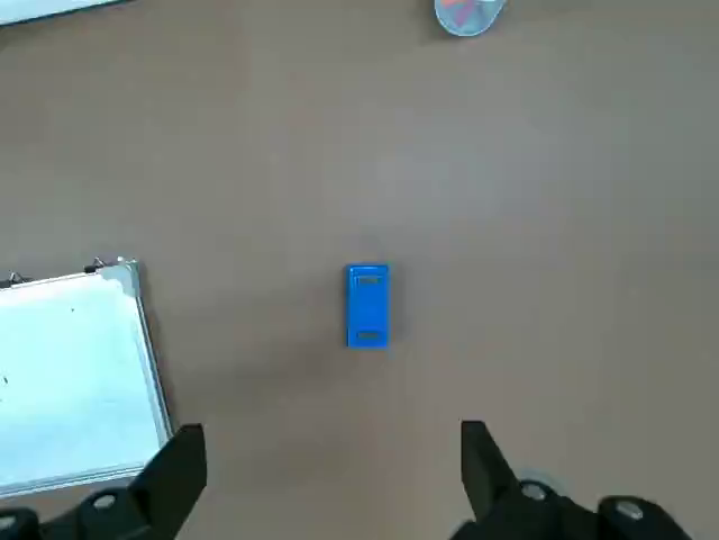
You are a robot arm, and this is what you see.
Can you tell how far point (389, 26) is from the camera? Somewhere near 55.5 cm.
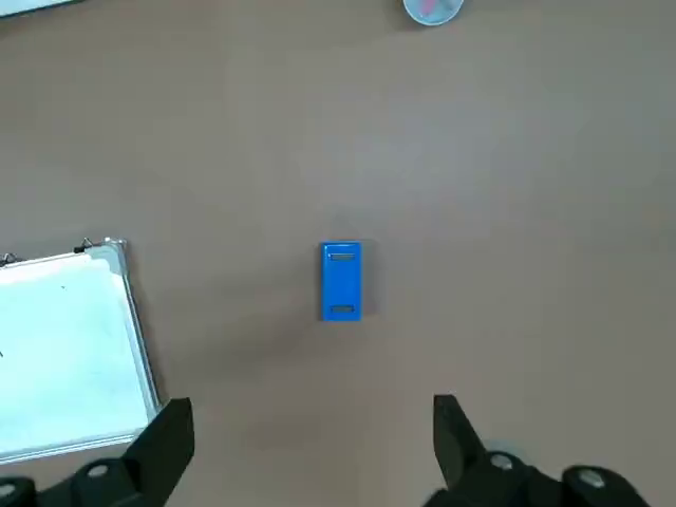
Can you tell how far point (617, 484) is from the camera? Somewhere near 8.7 cm.
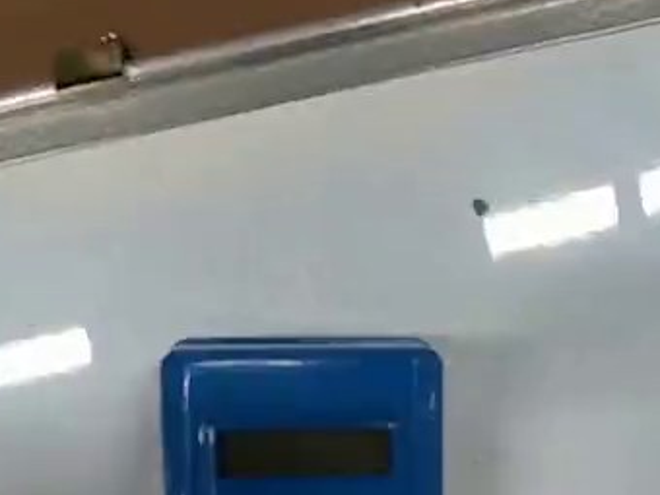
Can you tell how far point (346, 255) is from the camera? Somewhere near 17.1 cm.
